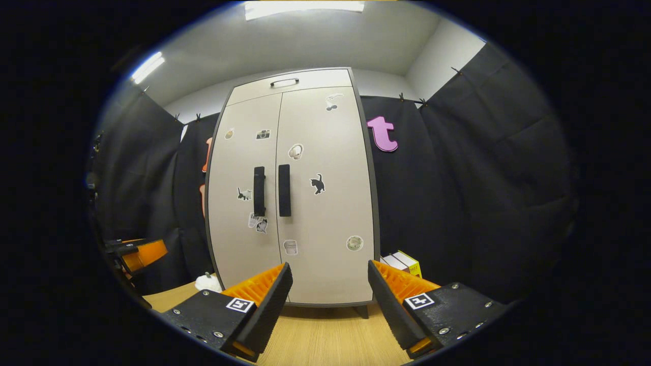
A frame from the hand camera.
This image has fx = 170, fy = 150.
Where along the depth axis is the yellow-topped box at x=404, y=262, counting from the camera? That's 18.6 inches.
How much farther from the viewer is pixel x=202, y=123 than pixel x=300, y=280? Roughly 21.5 inches.
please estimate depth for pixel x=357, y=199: The camera is 16.6 inches from pixel x=357, y=199.
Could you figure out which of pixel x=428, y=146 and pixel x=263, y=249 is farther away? Pixel x=428, y=146 is the farther one.
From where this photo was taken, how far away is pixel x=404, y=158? I'd say 35.9 inches.
